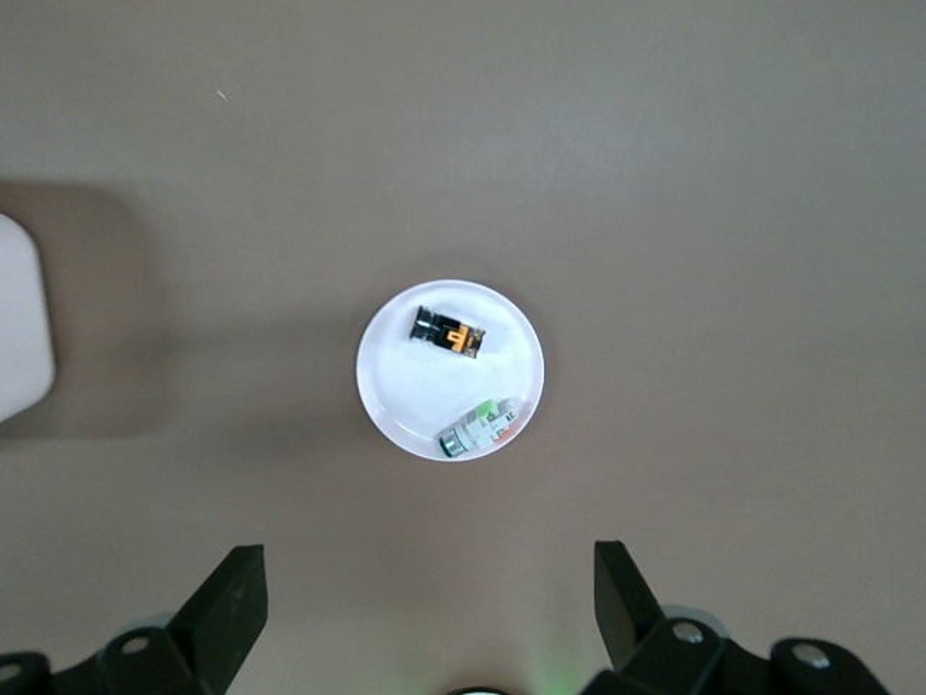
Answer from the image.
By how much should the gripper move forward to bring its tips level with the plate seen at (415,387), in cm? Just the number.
41.1
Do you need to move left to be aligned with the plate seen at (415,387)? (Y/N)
Y
